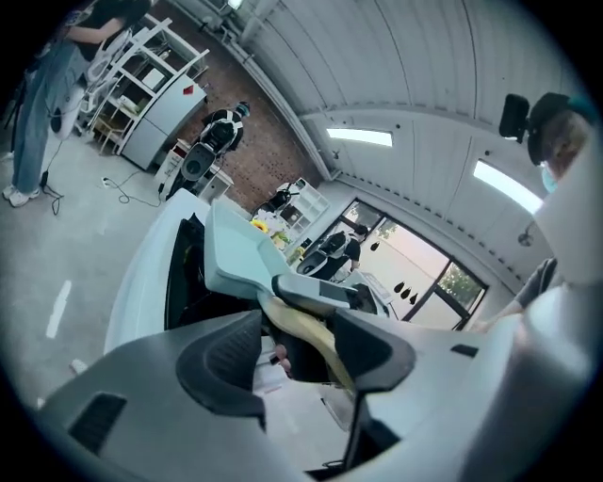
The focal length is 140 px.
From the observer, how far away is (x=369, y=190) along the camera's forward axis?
3208mm

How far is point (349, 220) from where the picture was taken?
358.8 centimetres

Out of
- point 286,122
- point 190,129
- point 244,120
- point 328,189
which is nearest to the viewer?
point 190,129

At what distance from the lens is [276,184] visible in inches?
138.35

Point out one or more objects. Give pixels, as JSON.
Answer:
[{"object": "handle", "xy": [302, 324]}]

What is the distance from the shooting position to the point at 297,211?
3592mm

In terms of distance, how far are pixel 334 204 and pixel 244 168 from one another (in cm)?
243.8

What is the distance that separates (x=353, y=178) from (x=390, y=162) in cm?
143.5

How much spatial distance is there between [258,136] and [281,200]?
1.591 meters

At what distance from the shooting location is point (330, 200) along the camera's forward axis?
3851 mm

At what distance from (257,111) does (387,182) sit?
10.424ft

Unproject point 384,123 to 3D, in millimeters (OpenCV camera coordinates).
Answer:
(1256, -1770, 1581)

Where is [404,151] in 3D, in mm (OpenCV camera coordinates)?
(1638, -1436, 1727)

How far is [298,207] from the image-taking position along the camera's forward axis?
11.652ft

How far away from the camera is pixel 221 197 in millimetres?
2876

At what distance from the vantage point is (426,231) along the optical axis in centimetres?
235.6

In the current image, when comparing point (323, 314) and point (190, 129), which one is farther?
point (190, 129)

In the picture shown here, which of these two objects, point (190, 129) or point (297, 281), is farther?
point (190, 129)
